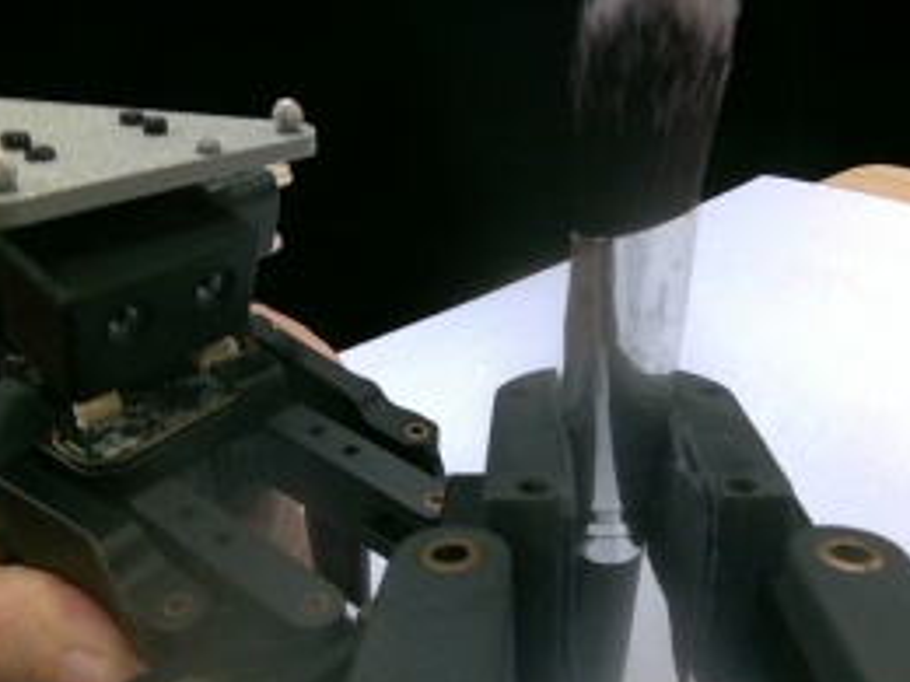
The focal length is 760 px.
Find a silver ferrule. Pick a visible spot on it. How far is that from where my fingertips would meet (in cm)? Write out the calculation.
Where the fingertips would meet: at (601, 430), depth ≈ 11.2 cm
Silver ferrule: at (631, 271), depth ≈ 7.8 cm
Ahead = object depth − fingertip depth = 7.8 − 11.2 = -3.4 cm
Right of the fingertips ≈ 0.0 cm
Down from the fingertips ≈ -1.8 cm
Distance = √(ahead² + right² + down²) = √((-3.4)² + 0.0² + (-1.8)²) = 3.8 cm
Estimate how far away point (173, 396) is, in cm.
15.6
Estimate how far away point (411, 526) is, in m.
0.15
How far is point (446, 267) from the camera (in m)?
0.93
